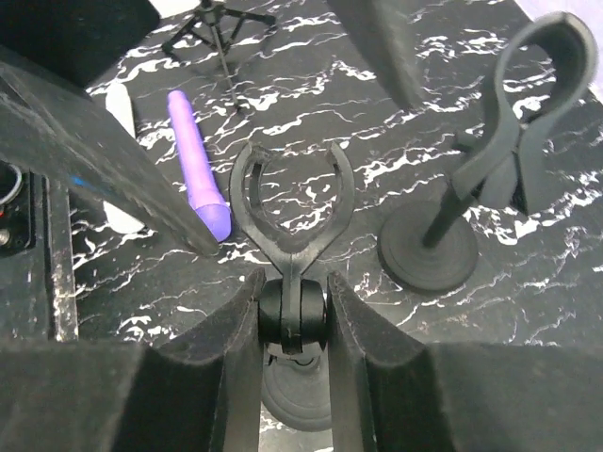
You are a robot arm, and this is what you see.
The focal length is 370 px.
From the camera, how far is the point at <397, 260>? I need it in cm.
40.1
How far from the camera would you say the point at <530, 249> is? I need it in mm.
409
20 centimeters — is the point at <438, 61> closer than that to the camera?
no
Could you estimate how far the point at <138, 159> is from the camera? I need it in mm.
121
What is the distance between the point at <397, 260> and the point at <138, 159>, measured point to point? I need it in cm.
32.5
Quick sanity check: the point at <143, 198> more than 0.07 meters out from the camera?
yes
